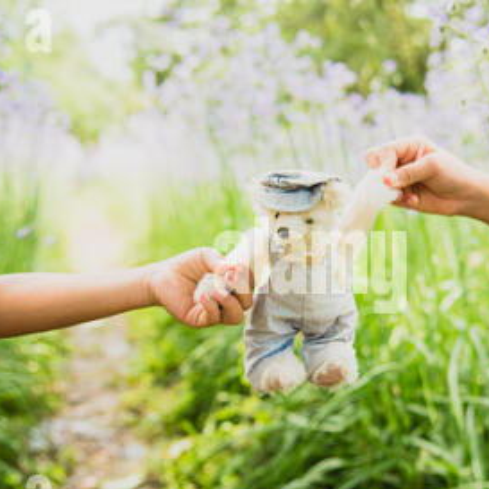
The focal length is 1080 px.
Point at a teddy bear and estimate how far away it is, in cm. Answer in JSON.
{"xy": [301, 276], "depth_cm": 97.5}
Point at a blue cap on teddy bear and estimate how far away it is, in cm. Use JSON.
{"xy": [292, 190], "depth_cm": 94.6}
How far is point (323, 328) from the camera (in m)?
0.994
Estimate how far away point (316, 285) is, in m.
0.973
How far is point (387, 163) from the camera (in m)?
1.042
